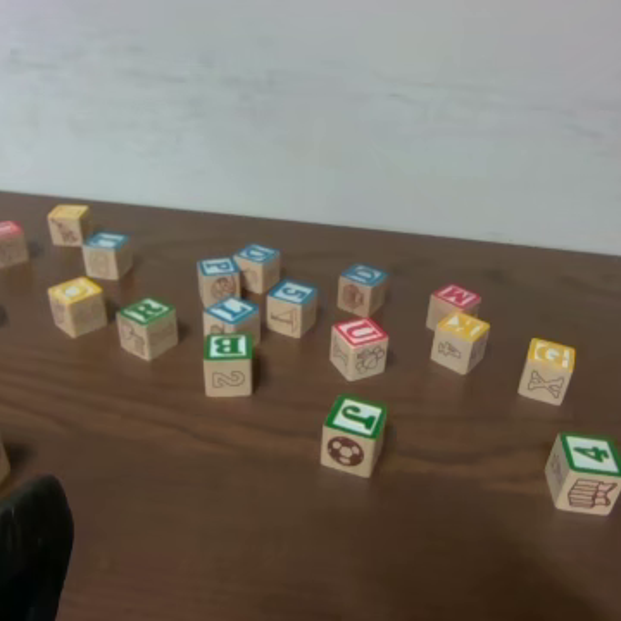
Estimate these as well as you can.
> Can you tell how far the cube located at (354,425) is from the camera?
31.3 cm
> If the jaws kept going straight ahead, would they pass within 5 cm of the cube located at (354,425)?
No
> Exercise: find the lateral displacement from the fingertips to the block located at (585,471).
Right 13.0 cm
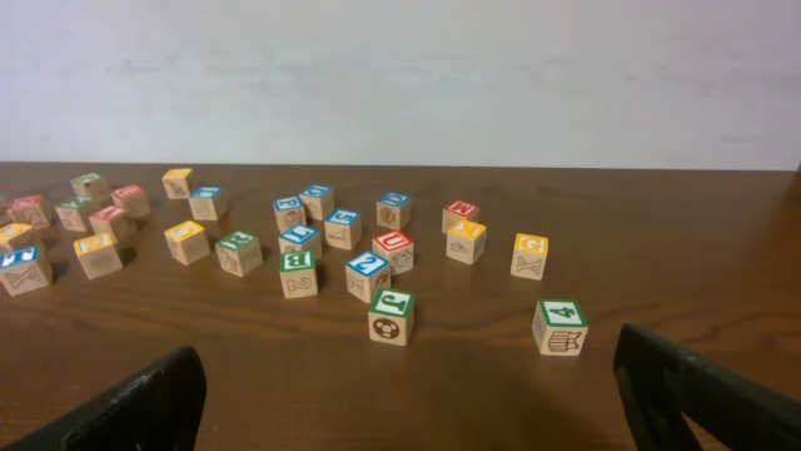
> Can you tell how far the cube located at (391,317) is from the camera?
30.8 cm
> Exercise: find the lateral displacement from the fingertips to the cube located at (391,317).
Left 0.5 cm
